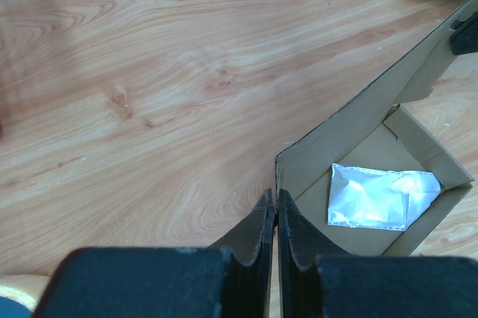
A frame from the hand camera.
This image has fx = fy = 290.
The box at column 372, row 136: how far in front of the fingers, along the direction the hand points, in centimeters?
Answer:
Estimated 8.9 cm.
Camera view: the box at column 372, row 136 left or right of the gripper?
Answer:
Right, that's it.
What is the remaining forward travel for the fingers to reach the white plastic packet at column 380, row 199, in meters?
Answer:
0.040 m ahead.
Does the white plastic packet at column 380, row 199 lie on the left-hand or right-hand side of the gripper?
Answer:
Right for the white plastic packet at column 380, row 199.
